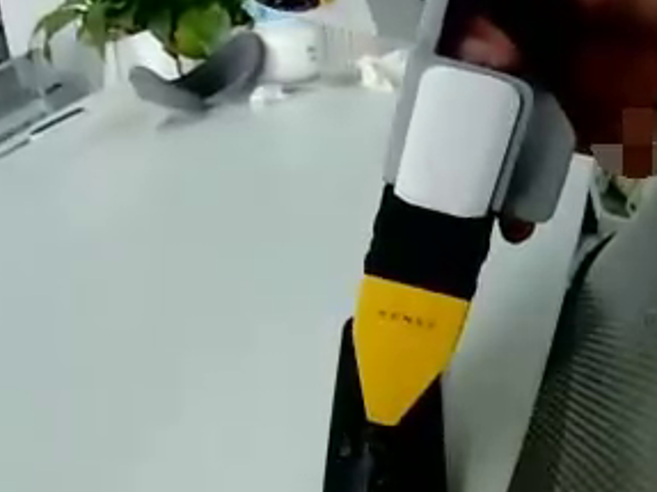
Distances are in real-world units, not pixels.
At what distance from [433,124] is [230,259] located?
0.194 m

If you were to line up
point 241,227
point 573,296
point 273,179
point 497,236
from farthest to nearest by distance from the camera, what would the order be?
point 273,179, point 241,227, point 497,236, point 573,296

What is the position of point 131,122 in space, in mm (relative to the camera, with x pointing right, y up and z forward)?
(-274, 189, 633)

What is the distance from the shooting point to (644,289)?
6.38 inches

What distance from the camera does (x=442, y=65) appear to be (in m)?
0.092

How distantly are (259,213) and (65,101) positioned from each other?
9.156 ft

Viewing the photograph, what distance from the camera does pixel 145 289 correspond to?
260 mm

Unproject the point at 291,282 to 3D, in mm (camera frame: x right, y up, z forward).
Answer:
(-18, -18, 242)

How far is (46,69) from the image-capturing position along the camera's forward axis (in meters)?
2.350

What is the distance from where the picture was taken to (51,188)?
0.471m

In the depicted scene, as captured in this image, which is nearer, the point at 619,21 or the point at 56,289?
the point at 619,21

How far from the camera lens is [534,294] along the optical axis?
0.213 meters

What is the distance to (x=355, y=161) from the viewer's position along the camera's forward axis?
1.209 ft

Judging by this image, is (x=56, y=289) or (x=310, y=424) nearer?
(x=310, y=424)

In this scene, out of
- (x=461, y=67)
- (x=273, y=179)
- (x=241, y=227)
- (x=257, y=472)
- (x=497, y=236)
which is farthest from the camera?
(x=273, y=179)

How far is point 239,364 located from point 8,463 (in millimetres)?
120

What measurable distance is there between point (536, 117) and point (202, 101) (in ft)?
1.722

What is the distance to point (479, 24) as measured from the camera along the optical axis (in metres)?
0.091

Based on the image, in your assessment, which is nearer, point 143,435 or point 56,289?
point 143,435

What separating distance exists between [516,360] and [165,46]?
0.632 metres

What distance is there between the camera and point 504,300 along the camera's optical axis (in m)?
0.211

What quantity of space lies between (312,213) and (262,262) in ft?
0.180

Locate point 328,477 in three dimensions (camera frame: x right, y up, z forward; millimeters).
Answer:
(-1, -63, 123)
